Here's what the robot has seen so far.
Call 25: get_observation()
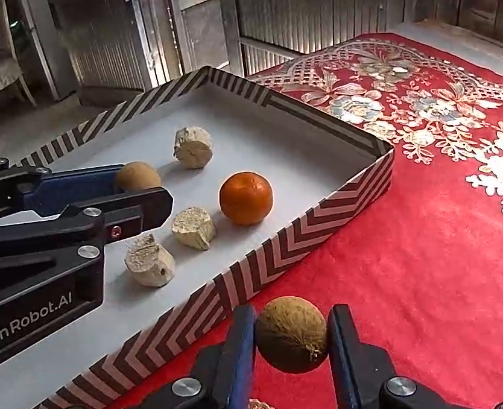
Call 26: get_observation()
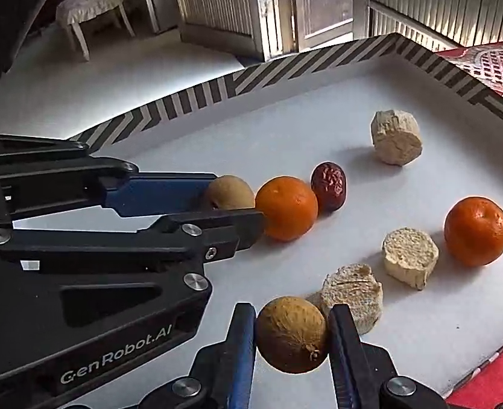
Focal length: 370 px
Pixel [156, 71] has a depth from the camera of 2.05m.
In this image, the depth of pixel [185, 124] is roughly 0.25m.
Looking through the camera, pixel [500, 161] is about 0.20m away.
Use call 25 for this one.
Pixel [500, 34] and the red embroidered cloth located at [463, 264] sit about 0.55m from each other.
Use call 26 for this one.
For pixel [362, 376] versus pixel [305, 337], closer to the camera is pixel [362, 376].
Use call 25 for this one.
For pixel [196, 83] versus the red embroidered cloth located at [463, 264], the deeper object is pixel [196, 83].
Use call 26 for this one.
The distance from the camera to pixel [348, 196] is 0.20m.
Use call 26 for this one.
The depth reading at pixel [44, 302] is 0.07m.
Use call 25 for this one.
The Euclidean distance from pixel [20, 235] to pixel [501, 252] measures 0.25m.
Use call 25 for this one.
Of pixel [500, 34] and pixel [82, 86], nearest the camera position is pixel [500, 34].
